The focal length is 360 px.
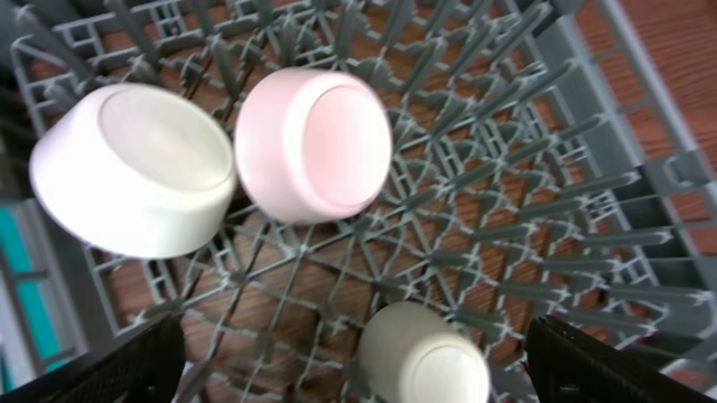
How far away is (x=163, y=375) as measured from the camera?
0.279ft

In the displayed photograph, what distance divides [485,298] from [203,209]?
0.260 m

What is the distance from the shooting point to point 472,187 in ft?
1.144

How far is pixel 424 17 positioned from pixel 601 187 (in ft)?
0.791

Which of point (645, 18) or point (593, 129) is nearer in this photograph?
point (593, 129)

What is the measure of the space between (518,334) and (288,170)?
261 millimetres

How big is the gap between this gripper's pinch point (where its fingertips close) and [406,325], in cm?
15.6

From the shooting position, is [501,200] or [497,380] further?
[501,200]

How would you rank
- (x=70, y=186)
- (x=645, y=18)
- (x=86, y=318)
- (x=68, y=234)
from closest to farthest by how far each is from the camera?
(x=70, y=186) < (x=86, y=318) < (x=68, y=234) < (x=645, y=18)

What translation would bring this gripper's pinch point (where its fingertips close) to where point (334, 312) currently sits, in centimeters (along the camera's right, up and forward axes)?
(-1.8, -6.1, 21.3)

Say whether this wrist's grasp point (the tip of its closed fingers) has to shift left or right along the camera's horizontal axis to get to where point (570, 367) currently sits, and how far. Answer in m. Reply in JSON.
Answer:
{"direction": "right", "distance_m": 0.046}

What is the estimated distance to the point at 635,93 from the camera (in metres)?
0.401

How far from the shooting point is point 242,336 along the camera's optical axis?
295 millimetres

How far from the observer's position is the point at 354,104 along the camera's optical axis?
0.806 feet

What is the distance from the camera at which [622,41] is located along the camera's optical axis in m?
0.306

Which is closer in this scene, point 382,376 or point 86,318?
point 382,376

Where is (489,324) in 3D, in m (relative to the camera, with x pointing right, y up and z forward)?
(0.100, -0.093, 0.270)

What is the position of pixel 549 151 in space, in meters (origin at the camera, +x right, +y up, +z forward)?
(0.194, 0.048, 0.362)

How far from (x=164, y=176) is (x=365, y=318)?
198 millimetres

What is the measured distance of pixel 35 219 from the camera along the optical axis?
242 millimetres

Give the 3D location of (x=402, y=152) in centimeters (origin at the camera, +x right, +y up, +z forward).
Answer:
(4.5, 4.5, 34.8)

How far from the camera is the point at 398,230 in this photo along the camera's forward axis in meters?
0.328

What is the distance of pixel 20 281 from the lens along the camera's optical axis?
0.701 ft

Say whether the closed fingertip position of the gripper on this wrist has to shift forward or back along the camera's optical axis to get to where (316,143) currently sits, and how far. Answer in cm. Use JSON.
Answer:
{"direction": "forward", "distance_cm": 13.4}

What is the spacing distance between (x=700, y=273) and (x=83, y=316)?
49.0 centimetres

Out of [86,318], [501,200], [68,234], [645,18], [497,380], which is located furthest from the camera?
[645,18]

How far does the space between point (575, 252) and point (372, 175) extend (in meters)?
0.238
